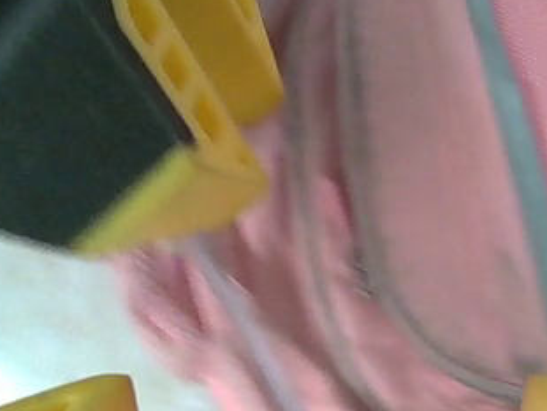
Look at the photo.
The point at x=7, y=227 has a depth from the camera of 0.131 meters.
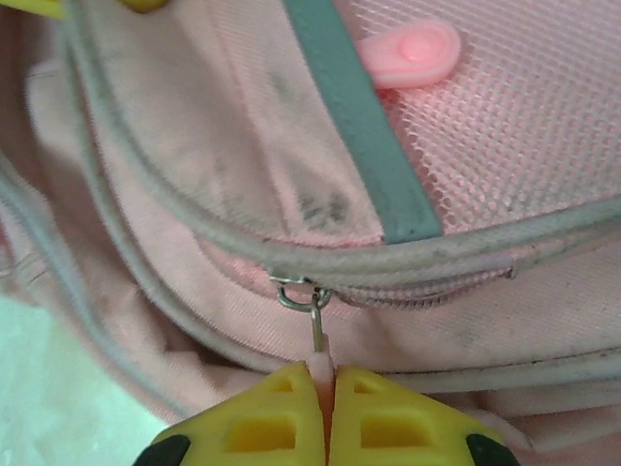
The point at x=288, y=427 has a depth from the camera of 0.070 meters.
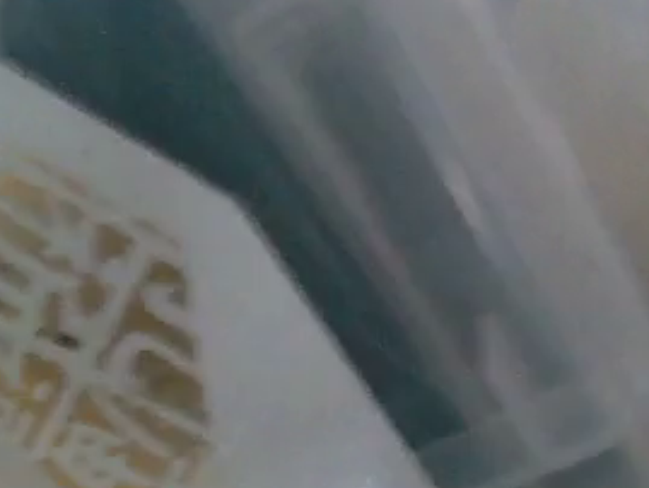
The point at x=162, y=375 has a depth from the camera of 0.075 meters.
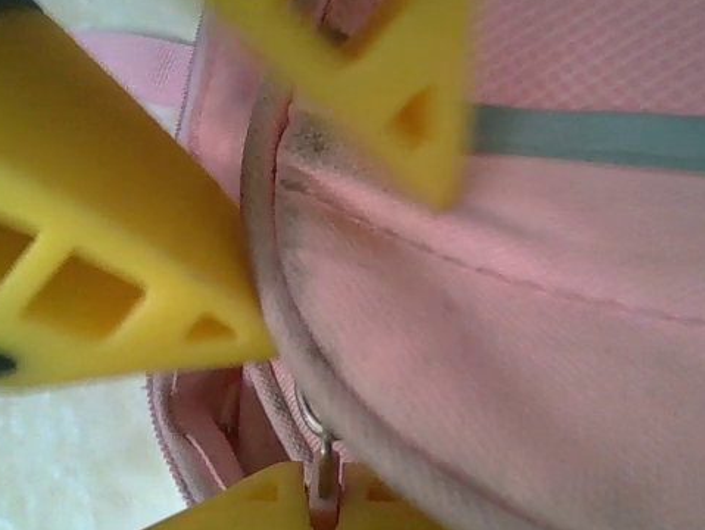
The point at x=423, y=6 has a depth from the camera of 0.053 meters.
